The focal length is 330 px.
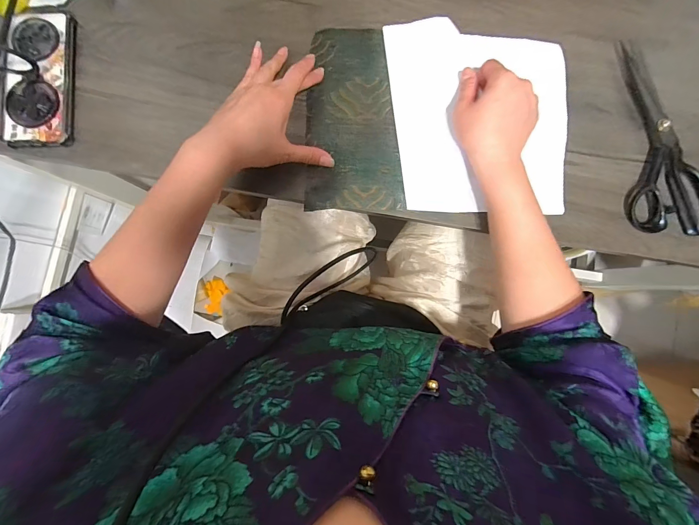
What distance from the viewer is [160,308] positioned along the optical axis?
338 millimetres

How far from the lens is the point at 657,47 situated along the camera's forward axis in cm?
40.9

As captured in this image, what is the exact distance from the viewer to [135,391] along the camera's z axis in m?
0.252

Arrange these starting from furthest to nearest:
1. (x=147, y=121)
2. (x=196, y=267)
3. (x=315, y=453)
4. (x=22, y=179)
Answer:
(x=196, y=267), (x=22, y=179), (x=147, y=121), (x=315, y=453)

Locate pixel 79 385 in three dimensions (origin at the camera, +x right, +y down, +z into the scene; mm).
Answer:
(-200, 91, 243)

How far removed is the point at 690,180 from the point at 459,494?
462mm

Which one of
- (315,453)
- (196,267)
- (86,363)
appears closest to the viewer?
(315,453)

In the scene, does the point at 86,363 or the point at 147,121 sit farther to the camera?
the point at 147,121

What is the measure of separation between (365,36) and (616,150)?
1.129ft

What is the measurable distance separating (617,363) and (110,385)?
1.337ft

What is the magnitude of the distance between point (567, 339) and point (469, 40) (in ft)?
1.183

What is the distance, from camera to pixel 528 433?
236mm

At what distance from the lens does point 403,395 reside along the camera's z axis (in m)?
0.249

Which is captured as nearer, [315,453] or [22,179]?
[315,453]

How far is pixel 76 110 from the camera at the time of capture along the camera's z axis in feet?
1.303

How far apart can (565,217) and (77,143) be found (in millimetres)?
603

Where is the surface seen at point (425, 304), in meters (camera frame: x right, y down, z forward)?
(0.110, 0.059, 0.469)

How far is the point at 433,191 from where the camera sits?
0.398m

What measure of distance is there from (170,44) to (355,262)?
37.0 centimetres

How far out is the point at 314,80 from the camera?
0.393 m

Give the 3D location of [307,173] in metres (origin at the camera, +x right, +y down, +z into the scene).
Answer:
(-0.050, -0.108, 0.396)

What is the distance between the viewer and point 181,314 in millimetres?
1069

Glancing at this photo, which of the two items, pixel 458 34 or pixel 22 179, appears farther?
pixel 22 179
